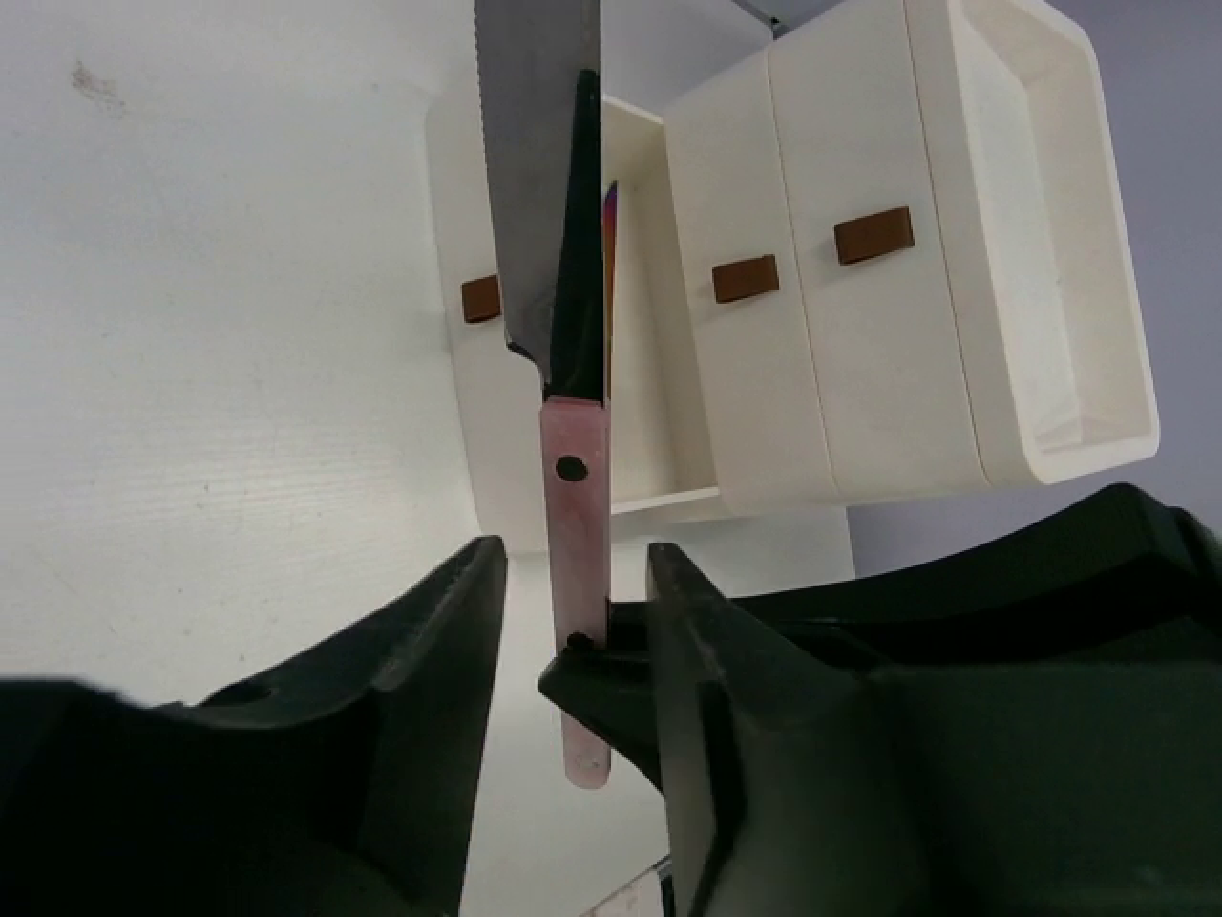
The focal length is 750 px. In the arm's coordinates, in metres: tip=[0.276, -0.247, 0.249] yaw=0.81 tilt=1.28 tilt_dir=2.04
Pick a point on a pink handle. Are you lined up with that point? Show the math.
Pink handle: at (569, 480)
Where the gripper would land if it went straight down: (576, 555)
Error right in the image ≈ -0.012 m
Error up in the image ≈ 0.012 m
Image right, in the arm's axes = (cos(yaw), sin(yaw)) = (cos(0.81), sin(0.81)) = (0.689, 0.724)
Image up, in the arm's axes = (-sin(yaw), cos(yaw)) = (-0.724, 0.689)
Move = error right × image right + error up × image up = -0.012 × (0.689, 0.724) + 0.012 × (-0.724, 0.689) = (-0.017, 0.000) m
Target = tip + move = (0.276, -0.247) + (-0.017, 0.000) = (0.259, -0.247) m
Length of the move = √((-0.017)² + 0.000²) = 0.017 m
Lined up (within 0.02 m)? 0.017 < 0.02, so yes
